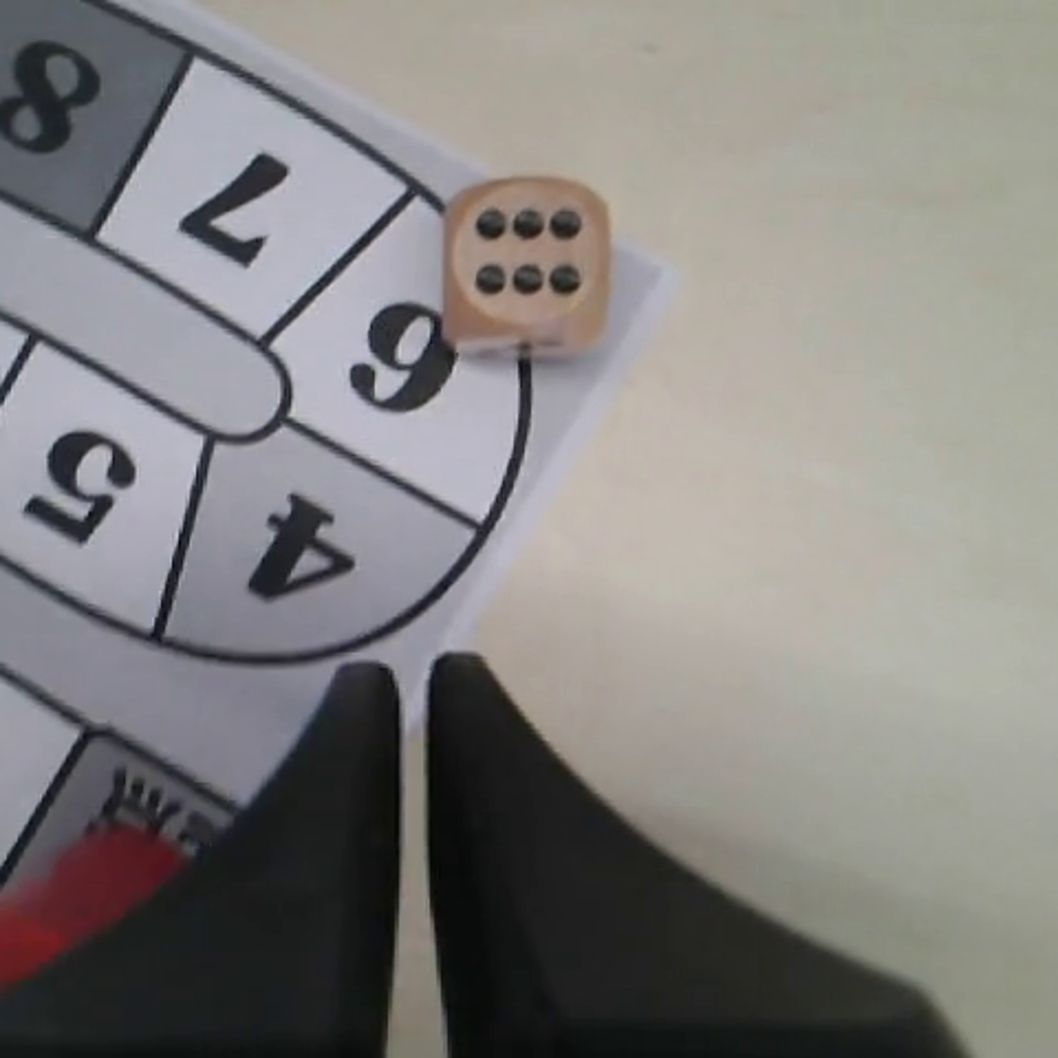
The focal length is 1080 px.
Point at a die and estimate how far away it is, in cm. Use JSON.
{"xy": [525, 236], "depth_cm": 19.0}
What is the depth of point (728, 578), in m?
0.216
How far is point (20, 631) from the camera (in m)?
0.228
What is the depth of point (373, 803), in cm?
8.5
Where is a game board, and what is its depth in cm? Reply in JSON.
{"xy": [78, 430], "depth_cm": 22.8}
